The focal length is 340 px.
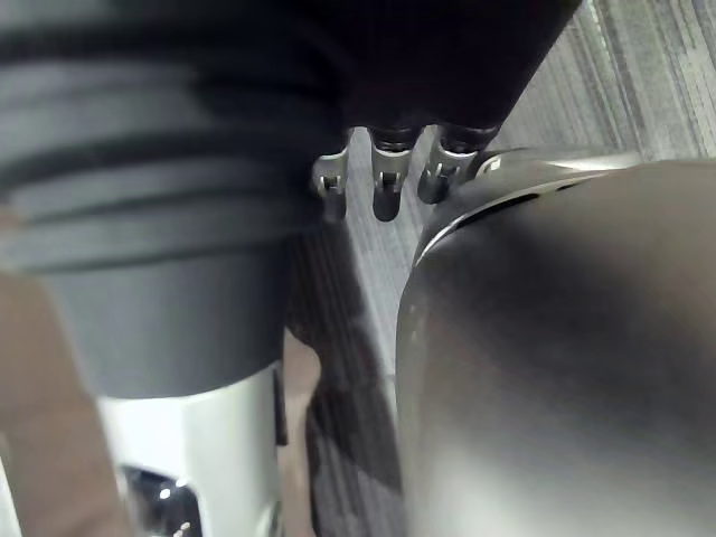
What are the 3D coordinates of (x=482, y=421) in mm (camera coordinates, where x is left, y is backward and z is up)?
(-25, -64, -26)

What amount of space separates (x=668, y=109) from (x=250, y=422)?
0.64 m

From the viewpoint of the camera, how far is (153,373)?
58mm

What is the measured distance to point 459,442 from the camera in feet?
0.21

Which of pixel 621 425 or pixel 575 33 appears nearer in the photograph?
pixel 621 425

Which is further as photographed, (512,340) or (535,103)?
(535,103)

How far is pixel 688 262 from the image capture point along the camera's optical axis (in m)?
0.06

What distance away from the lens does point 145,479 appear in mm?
62

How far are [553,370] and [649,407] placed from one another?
1.14 inches

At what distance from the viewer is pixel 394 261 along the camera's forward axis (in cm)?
54.0

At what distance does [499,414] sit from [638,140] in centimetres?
57.4

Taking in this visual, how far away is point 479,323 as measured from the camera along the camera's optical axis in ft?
0.25

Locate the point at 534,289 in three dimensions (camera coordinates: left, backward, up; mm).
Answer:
(-39, -72, -1)

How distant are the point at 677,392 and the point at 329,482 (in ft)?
2.07

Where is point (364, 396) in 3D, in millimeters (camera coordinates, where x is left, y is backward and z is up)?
(-24, -570, -194)

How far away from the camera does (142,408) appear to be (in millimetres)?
61

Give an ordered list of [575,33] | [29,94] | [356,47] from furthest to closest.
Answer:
[575,33] → [356,47] → [29,94]

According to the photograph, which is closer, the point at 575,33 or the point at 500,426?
the point at 500,426

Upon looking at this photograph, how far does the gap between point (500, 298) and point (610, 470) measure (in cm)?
4.1

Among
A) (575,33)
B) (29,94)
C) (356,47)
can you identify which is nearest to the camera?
(29,94)

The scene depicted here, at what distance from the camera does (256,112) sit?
4.7 cm

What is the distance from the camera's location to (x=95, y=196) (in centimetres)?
4.6

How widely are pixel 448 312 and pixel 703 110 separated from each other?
1.992 feet
